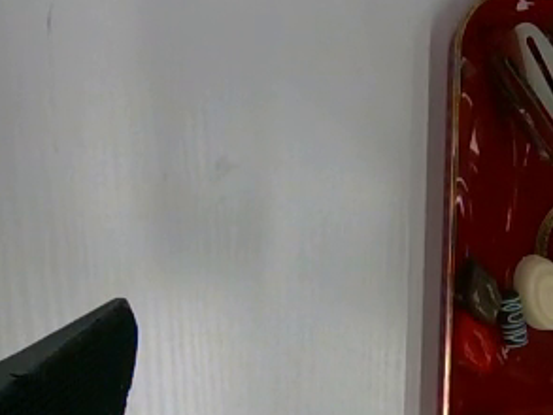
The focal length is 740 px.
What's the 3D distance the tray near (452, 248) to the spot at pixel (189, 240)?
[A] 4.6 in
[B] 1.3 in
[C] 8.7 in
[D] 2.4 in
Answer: A
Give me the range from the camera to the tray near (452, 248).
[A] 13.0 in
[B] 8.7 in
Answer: A
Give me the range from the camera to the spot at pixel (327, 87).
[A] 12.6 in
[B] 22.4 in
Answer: A
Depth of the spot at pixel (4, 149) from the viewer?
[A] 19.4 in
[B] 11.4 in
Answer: B
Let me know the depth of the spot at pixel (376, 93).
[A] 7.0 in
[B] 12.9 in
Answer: B
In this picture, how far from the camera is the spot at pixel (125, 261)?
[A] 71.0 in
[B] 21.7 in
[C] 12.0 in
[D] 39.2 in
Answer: C
